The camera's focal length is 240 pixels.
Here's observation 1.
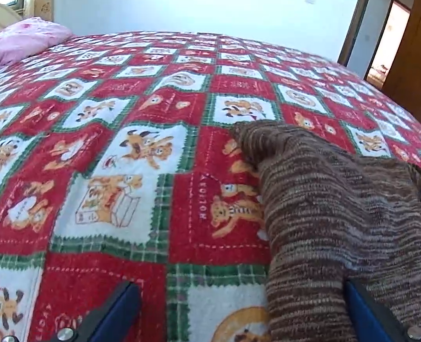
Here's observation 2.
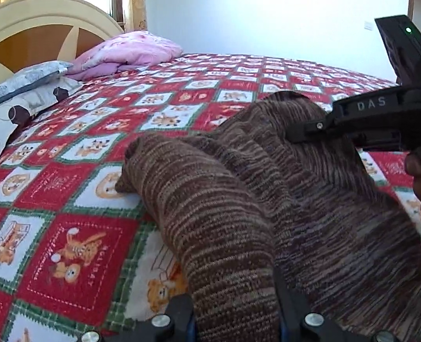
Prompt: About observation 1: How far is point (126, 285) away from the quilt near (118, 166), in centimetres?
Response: 11.2

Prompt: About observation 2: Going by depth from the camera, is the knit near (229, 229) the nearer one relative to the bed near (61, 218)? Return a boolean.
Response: true

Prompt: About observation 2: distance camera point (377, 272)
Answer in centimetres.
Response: 12.0

